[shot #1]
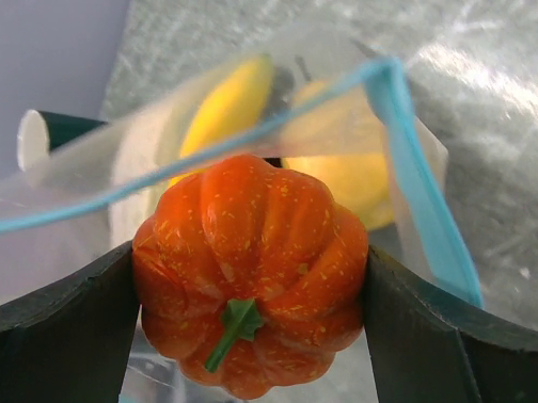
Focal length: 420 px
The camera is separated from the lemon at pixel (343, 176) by two hundred twenty-eight millimetres.
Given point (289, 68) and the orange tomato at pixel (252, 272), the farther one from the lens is point (289, 68).
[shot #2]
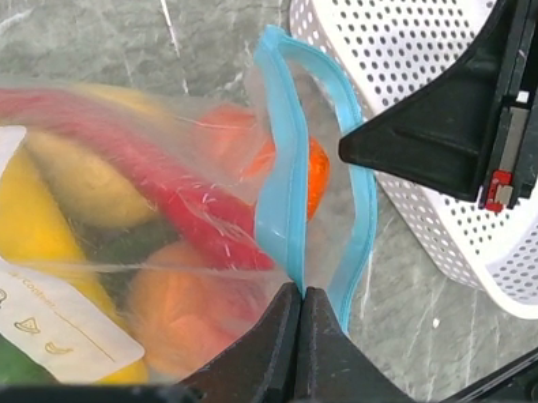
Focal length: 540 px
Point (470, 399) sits four hundred seventy millimetres from the camera.
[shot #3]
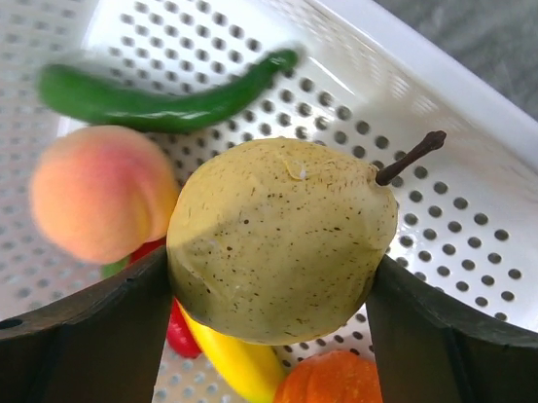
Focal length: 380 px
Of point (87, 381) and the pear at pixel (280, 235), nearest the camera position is point (87, 381).
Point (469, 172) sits one hundred seventy-seven millimetres from the camera.
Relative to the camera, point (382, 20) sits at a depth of one hundred one millimetres.
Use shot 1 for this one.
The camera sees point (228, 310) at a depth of one hundred twenty-five millimetres.
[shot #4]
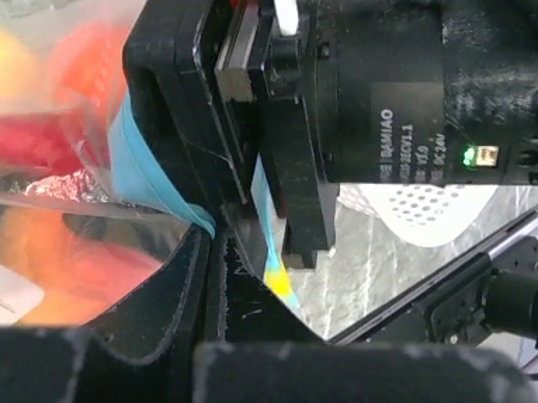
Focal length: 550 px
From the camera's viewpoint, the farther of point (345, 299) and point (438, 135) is point (345, 299).
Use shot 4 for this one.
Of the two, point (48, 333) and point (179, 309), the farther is point (179, 309).
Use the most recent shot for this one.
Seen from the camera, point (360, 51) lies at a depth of one hundred thirty-one millimetres.
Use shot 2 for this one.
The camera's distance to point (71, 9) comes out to three hundred sixty-one millimetres.
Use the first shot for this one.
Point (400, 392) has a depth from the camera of ninety-eight millimetres.
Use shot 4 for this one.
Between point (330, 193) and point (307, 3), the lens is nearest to point (307, 3).
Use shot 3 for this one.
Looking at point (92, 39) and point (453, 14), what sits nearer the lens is point (453, 14).
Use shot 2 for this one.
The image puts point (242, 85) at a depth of four hundred five millimetres.
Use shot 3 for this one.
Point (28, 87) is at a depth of two hundred forty millimetres.
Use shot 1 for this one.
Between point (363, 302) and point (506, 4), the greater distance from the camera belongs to point (506, 4).
